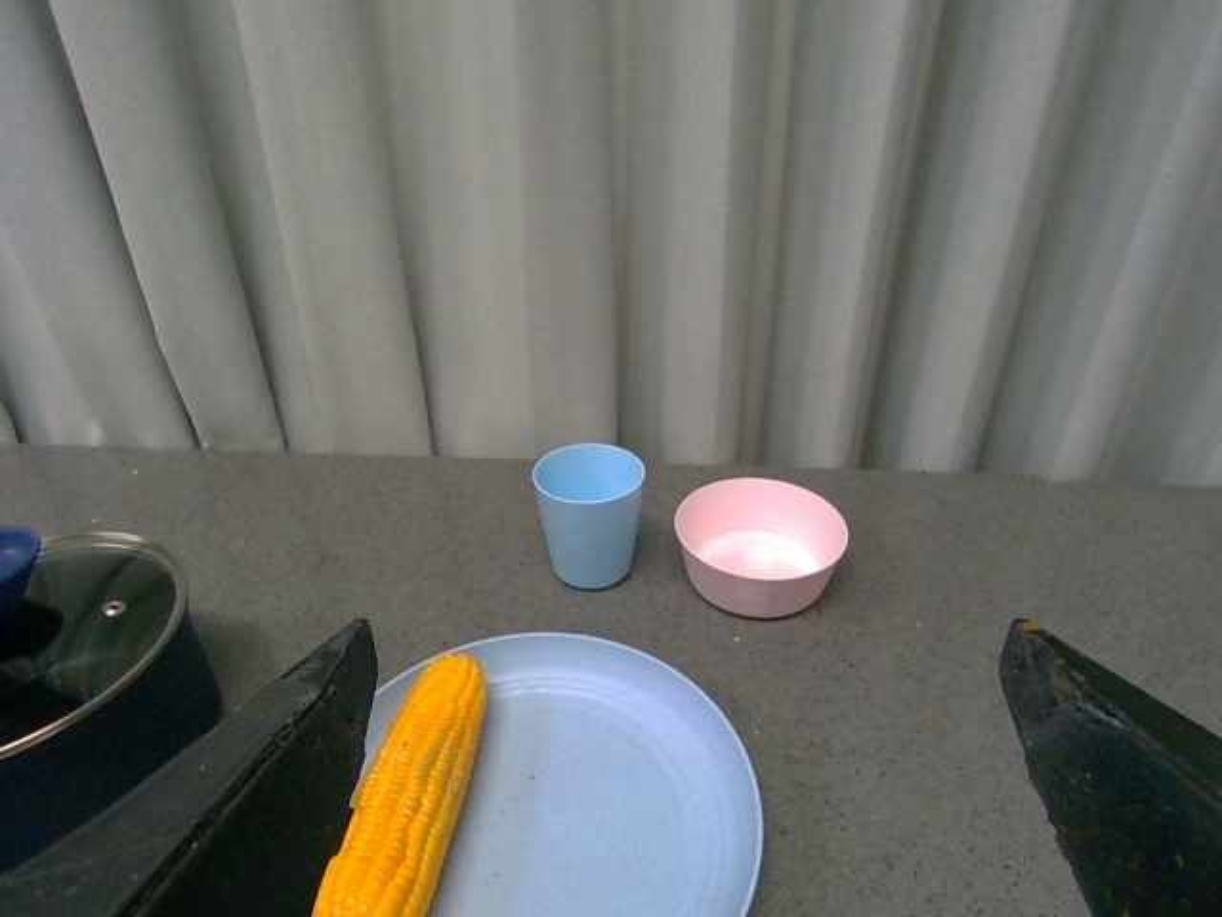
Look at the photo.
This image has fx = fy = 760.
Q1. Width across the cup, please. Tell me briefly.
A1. 2.6 inches, roughly.

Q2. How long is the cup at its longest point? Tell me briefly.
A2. It's about 4.1 inches long.

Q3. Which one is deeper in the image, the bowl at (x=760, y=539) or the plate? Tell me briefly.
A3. My answer is the bowl.

